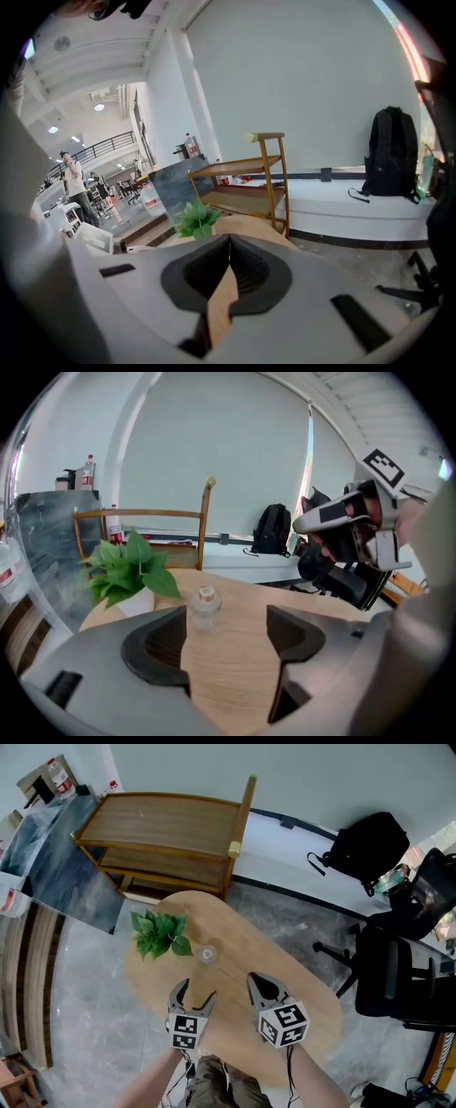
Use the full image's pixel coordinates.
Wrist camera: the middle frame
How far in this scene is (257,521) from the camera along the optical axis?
40.92 inches

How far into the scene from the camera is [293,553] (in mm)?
1121

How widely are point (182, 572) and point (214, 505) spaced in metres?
0.681

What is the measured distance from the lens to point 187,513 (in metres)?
0.391

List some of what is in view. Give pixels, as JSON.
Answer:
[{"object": "plant", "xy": [128, 575]}, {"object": "jar", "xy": [206, 607]}]

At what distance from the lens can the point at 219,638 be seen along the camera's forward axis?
20.9 centimetres

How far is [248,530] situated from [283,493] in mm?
556

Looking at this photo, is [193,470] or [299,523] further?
[193,470]

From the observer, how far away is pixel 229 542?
1120 mm

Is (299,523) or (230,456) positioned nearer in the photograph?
(299,523)

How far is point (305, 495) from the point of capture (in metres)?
1.055

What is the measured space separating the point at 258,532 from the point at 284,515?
0.315m

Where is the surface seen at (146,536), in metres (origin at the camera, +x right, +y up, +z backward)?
(-0.767, 0.167, -0.858)

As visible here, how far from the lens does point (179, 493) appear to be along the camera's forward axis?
75.2 centimetres

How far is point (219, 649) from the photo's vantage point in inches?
7.31

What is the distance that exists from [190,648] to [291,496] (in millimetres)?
1430

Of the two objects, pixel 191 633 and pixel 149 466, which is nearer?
pixel 191 633

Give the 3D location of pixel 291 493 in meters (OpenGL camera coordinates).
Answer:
(0.696, 0.676, -1.009)
